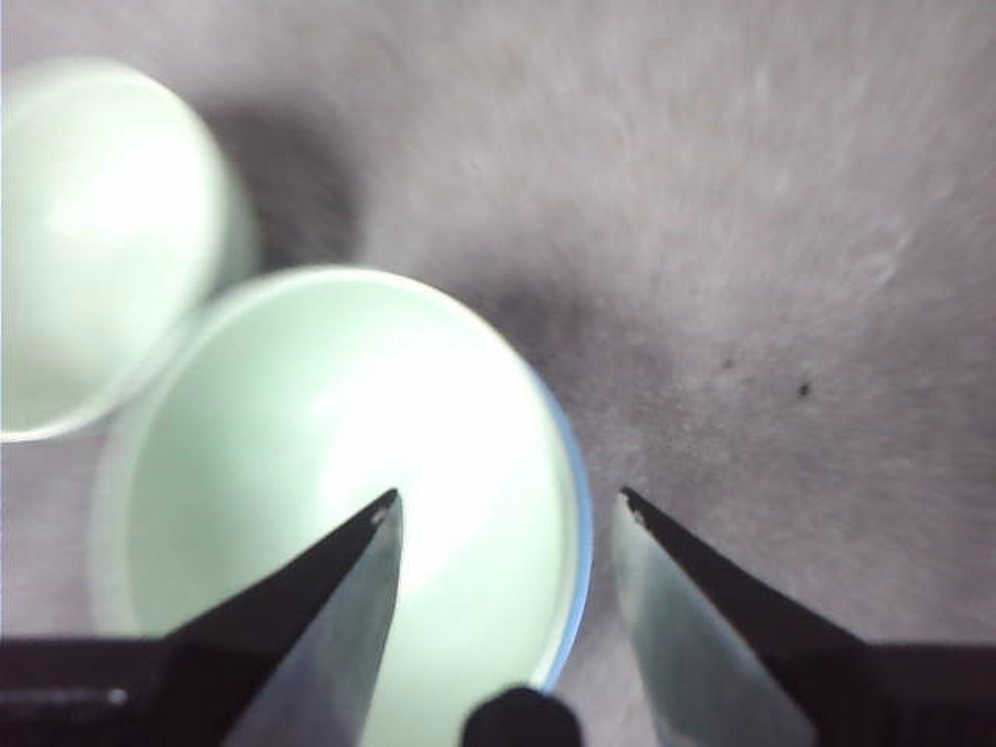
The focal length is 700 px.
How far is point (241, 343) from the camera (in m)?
0.209
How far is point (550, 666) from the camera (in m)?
0.166
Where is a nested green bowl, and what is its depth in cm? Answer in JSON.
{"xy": [329, 469], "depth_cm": 23.9}
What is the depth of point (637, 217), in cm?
24.8
